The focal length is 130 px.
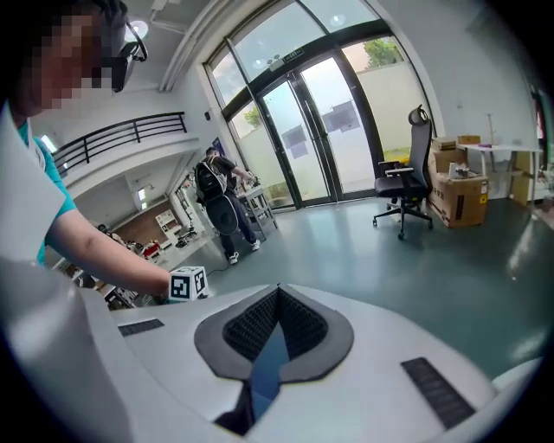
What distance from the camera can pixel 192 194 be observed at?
3.517 m

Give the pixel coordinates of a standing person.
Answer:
[242,223]

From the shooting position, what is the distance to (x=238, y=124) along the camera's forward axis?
253.2cm

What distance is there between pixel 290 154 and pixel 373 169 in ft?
4.859

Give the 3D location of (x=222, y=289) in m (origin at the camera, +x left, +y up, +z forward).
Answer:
(0.645, -0.829, 1.380)

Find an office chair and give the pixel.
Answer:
[406, 190]

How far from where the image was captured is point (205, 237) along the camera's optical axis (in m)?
4.298

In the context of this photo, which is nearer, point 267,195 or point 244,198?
point 244,198

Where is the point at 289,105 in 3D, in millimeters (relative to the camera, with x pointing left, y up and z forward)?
(-214, 1990, 1860)

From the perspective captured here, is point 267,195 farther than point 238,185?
Yes

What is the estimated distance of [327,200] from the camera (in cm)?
239.4

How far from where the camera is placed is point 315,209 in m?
2.437

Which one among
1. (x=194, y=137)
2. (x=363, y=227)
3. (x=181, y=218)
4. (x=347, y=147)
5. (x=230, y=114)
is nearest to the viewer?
(x=363, y=227)

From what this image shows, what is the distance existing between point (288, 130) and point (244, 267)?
94.45 inches

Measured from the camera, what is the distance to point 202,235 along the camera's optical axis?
4771 mm

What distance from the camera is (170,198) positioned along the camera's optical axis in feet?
19.988

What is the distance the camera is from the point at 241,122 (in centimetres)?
247.6

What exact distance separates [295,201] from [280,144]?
1194 millimetres

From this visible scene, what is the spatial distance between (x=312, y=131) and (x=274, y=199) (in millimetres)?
1676
